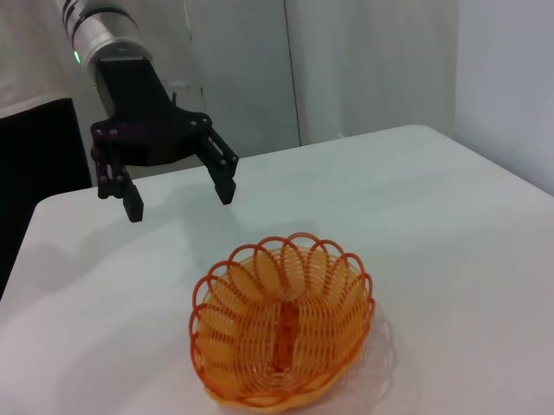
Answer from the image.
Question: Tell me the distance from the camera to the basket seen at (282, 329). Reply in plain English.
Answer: It's about 0.454 m away.

